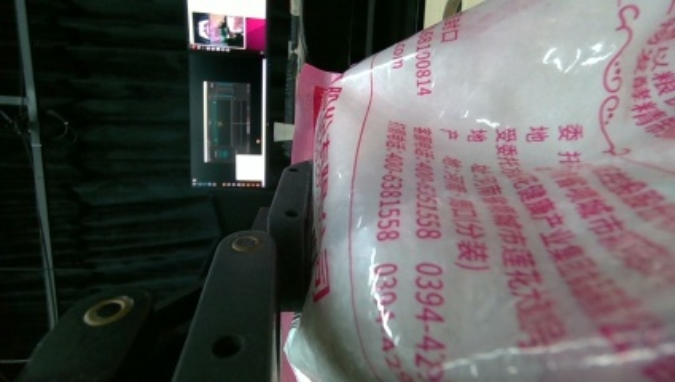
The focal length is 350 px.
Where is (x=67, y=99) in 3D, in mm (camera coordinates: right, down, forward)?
(-1691, -577, 2146)

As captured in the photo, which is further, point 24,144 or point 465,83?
point 24,144

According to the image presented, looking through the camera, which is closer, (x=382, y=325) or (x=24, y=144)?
(x=382, y=325)

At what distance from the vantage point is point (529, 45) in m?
0.109

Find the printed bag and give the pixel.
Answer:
[492,198]

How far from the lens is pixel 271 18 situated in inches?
75.79

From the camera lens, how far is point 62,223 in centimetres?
226.8

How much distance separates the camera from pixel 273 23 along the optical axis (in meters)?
1.930

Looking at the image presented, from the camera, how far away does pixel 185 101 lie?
7.250 ft

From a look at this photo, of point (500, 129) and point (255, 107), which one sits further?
point (255, 107)

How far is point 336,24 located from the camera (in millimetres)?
1317

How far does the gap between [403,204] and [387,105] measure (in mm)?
54

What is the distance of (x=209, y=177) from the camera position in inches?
80.32

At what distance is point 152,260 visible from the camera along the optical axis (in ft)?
7.824

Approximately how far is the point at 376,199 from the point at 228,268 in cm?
3.7

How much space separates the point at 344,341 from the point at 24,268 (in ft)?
10.194

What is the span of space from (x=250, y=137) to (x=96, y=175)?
1.115 m

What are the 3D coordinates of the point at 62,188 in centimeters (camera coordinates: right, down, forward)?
(-179.1, -1.9, 223.3)
